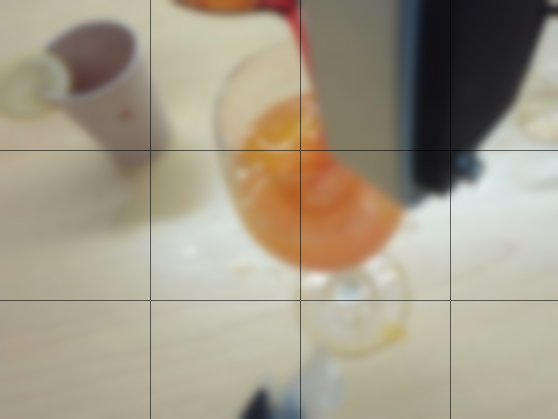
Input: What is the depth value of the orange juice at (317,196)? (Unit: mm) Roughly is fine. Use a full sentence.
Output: The distance from the camera to the orange juice at (317,196) is 200 mm.
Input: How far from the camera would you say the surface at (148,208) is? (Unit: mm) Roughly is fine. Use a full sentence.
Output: From the lens, the surface at (148,208) is about 436 mm away.
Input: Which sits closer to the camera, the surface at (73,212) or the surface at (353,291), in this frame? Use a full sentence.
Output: In the comparison between the surface at (73,212) and the surface at (353,291), the closer to the camera is the surface at (353,291).
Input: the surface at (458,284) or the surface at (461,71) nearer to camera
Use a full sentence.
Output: Of the two, the surface at (458,284) and the surface at (461,71), the one nearest the camera is the surface at (461,71).
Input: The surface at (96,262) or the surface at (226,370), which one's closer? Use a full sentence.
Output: Of the surface at (96,262) and the surface at (226,370), the one nearer the lens is the surface at (226,370).
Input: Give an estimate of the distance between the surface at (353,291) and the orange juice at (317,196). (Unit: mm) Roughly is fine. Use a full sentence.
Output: The estimated distance from the orange juice at (317,196) to the surface at (353,291) is 180 mm.
